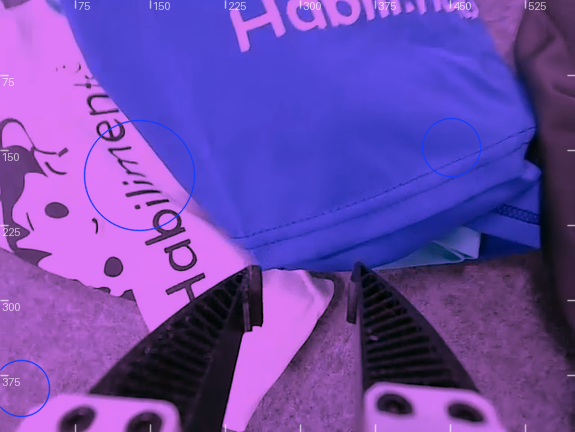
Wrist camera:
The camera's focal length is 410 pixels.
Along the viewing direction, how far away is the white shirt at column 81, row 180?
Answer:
Its depth is about 17.9 centimeters.
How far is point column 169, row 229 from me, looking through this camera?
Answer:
Depth: 17.4 centimeters.
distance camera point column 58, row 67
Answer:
19.4 centimeters from the camera.
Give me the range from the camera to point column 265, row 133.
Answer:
Maybe 15.3 centimeters.
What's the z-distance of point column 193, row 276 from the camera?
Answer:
Point column 193, row 276 sits about 17.4 centimeters away.
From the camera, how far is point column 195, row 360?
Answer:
About 9.0 centimeters.
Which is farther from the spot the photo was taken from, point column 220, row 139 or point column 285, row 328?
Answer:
Point column 285, row 328 lies farther out.
